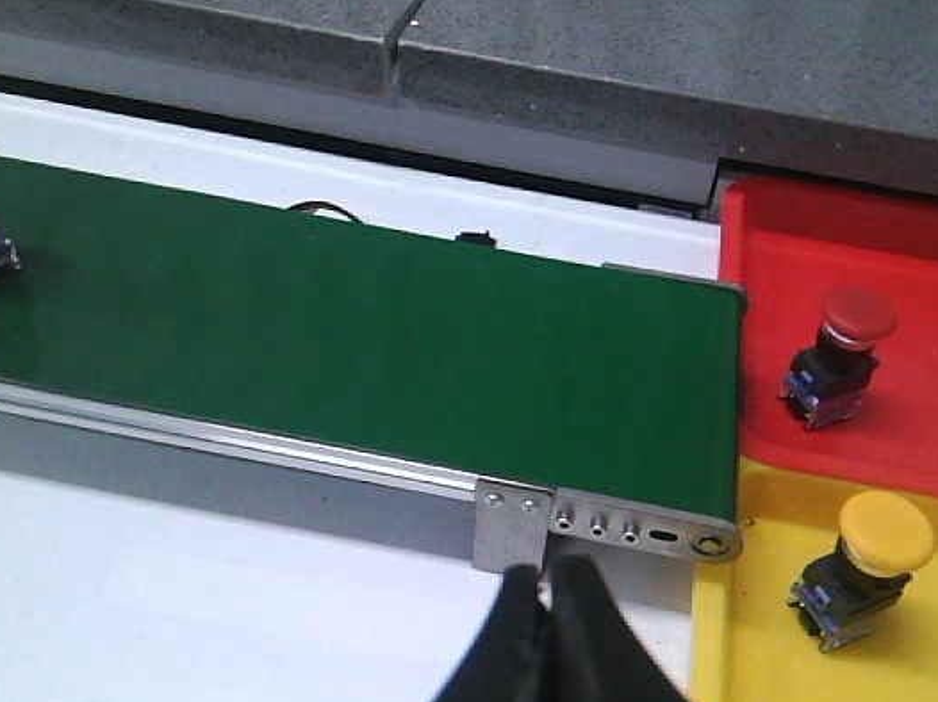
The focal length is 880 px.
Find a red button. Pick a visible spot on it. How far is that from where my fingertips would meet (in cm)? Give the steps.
Where the fingertips would meet: pixel (564, 631), depth: about 11.7 cm
Red button: pixel (858, 312), depth: about 44.5 cm
Ahead = object depth - fingertip depth = 44.5 - 11.7 = 32.8 cm
Right of the fingertips: about 15.7 cm
Down from the fingertips: about -7.1 cm
Straight-line distance = sqrt(ahead^2 + right^2 + down^2) = sqrt(32.8^2 + 15.7^2 + (-7.1)^2) = 37.1 cm
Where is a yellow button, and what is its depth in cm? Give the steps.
Location: (887, 531)
Edge pixels: (840, 532), (933, 532)
Size in the image = 933 - 840 = 93 px
Real size: about 3.7 cm
Depth = focal length * real size / size in the image = 880 * 3.7 / 93 = 35.0 cm
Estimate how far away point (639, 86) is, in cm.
54.8
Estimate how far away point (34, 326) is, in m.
0.404
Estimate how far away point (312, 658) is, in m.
0.382
